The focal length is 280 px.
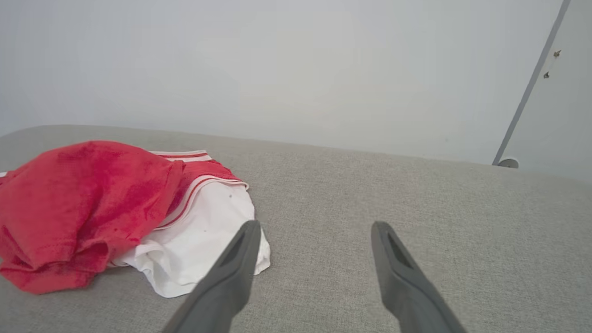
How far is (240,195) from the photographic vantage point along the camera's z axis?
289 mm

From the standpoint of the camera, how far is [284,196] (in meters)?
0.321

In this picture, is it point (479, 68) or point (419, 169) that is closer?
point (419, 169)

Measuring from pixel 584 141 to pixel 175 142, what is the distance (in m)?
0.784

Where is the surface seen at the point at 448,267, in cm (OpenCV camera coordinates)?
(13.6, 8.9, 23.2)

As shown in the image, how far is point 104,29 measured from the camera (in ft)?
2.045

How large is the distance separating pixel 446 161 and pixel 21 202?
475mm

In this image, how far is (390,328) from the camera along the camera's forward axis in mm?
190

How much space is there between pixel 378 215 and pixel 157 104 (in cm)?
60.0

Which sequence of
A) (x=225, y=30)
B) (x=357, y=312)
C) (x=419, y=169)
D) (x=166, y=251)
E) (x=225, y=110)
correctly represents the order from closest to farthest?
(x=357, y=312), (x=166, y=251), (x=419, y=169), (x=225, y=30), (x=225, y=110)

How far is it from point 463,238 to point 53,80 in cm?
93.8

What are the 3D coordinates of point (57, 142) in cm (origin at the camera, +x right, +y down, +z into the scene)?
(-39.6, -4.0, 48.7)

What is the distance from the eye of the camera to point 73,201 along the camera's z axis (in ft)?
0.765

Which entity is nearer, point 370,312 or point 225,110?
point 370,312

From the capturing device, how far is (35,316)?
217 mm

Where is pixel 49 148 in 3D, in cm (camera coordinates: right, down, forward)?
(-39.1, -2.8, 46.4)

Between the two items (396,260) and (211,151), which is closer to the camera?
(396,260)

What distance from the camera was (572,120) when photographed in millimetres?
521

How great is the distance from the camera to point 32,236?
20.5cm

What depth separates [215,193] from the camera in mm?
286

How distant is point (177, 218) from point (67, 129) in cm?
40.6

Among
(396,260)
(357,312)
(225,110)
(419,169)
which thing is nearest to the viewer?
(396,260)

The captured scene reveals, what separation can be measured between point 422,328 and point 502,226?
28.3 centimetres
